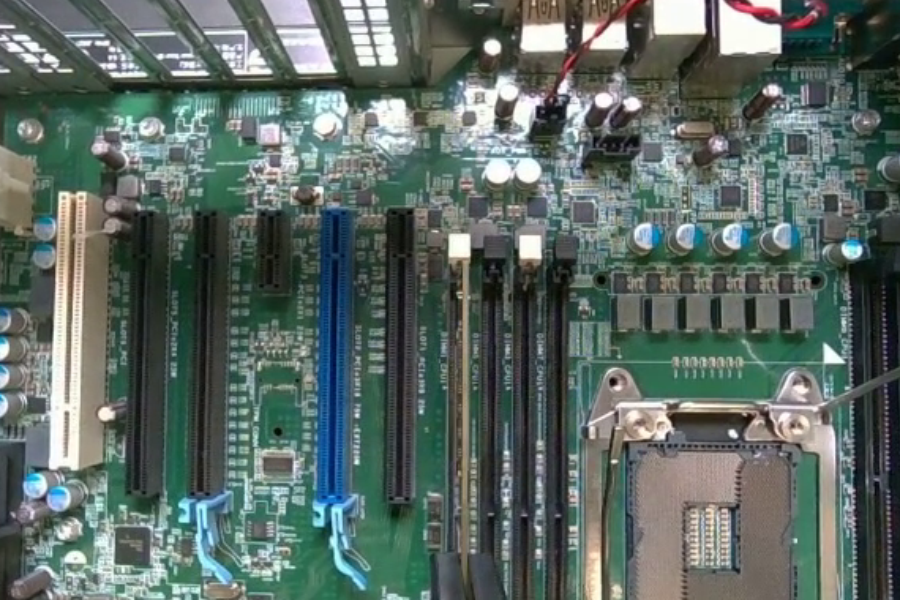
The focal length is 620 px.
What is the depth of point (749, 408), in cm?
19.0
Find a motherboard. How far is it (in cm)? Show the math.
Location: (357, 332)
Edge pixels: (5, 385), (850, 382)
Apparent size = sqrt((850 - 5)^2 + (385 - 382)^2) = 845 px
Real size ≈ 26.9 cm
Depth = focal length * real size / apparent size = 620 * 26.9 / 845 = 19.7 cm
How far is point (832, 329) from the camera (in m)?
0.193
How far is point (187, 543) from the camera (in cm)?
20.0
